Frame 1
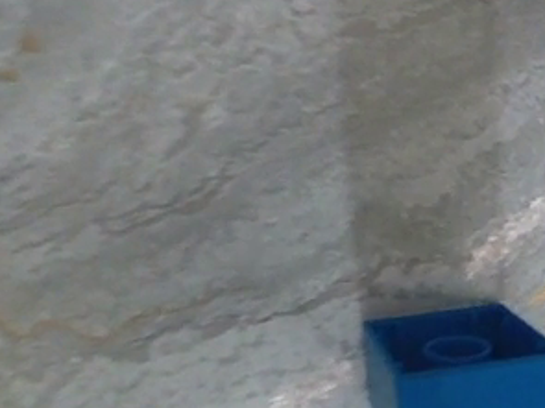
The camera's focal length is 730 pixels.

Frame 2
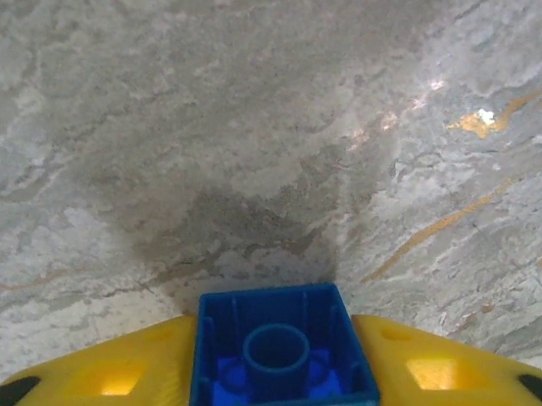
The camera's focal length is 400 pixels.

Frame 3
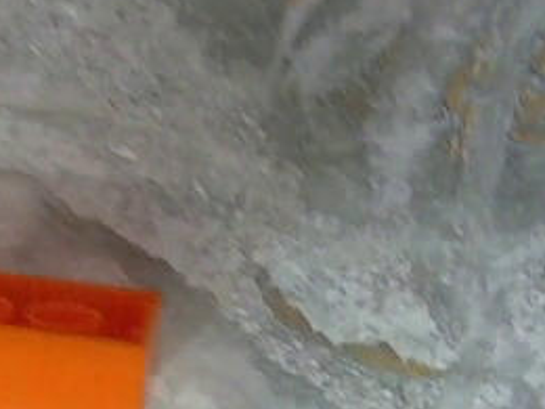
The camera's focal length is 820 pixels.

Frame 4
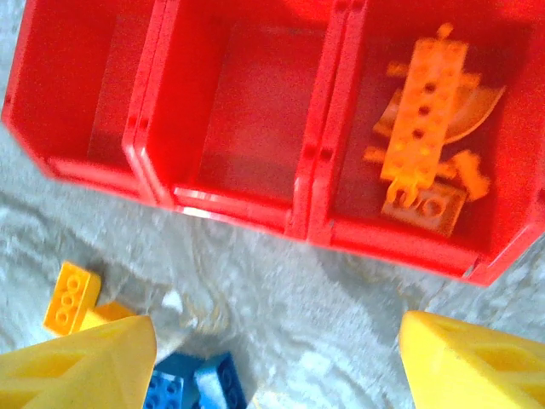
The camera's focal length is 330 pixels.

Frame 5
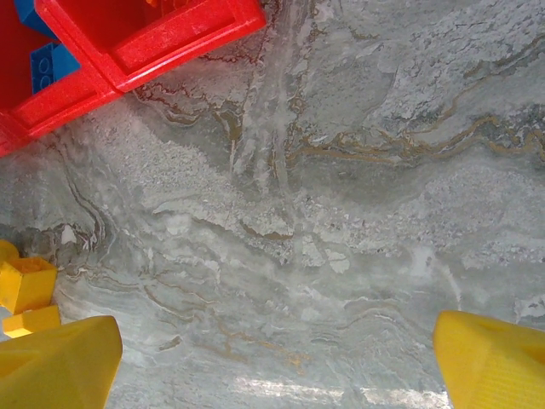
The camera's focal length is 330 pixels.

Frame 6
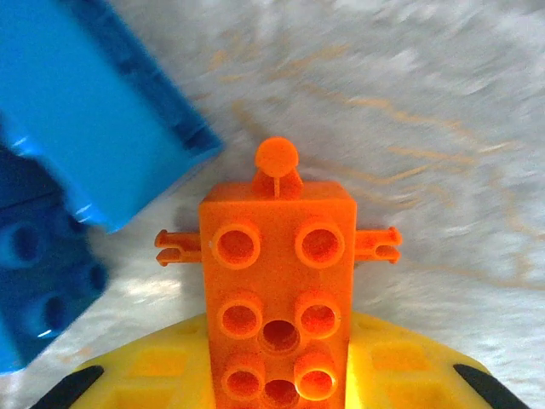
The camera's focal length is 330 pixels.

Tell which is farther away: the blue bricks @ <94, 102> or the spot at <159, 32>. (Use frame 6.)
The spot at <159, 32>.
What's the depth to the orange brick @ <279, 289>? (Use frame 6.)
0.069m.
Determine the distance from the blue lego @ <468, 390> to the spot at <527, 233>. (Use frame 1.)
0.045m.
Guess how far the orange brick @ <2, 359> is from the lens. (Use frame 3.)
0.120m.
